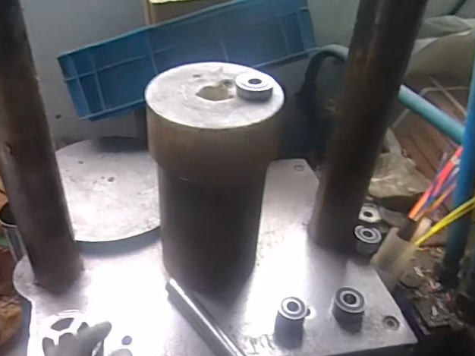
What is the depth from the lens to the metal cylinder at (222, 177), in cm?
55.7
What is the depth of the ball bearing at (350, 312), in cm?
57.1
